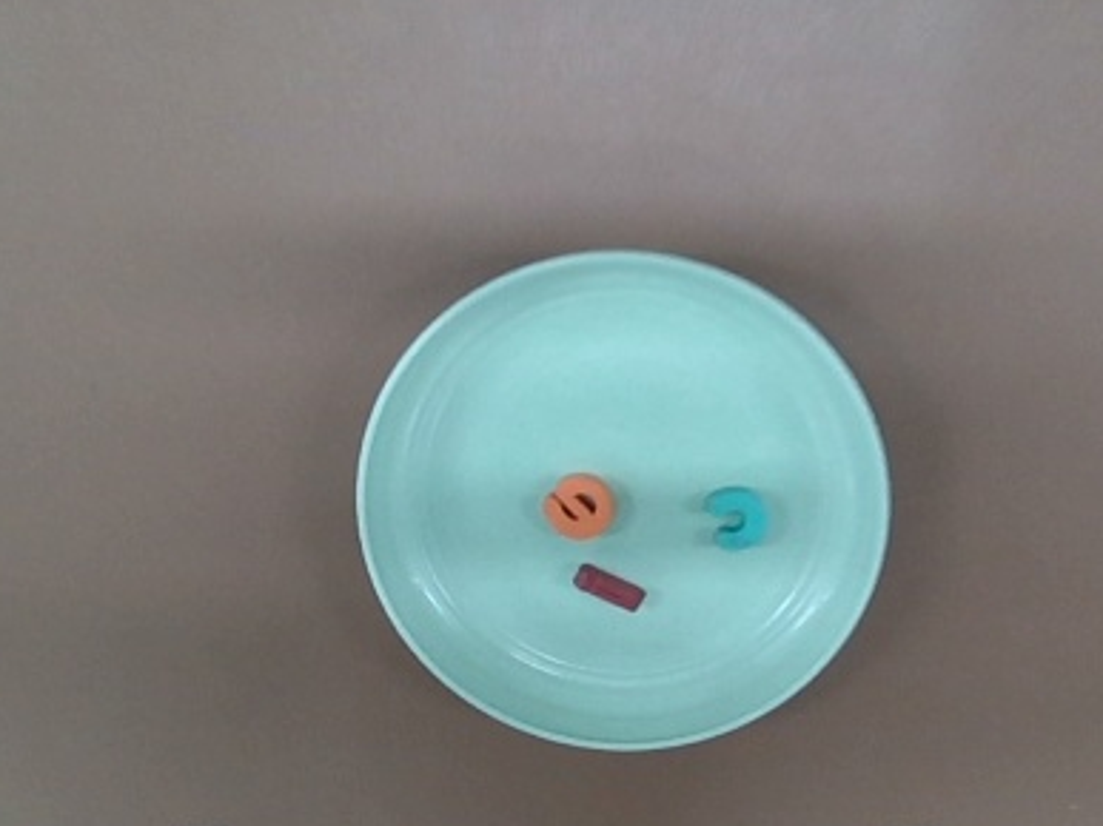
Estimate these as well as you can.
Prompt: Ignore everything else; how wide is the green plate? (Unit: centimeters) Roughly is fine. Use a full sentence.
Response: The physical width of the green plate comes out to 20 centimetres.

Prompt: the depth at the green plate? (Unit: centimeters) Roughly is fine. Use a full sentence.
Response: The green plate is at a depth of 42 centimetres.

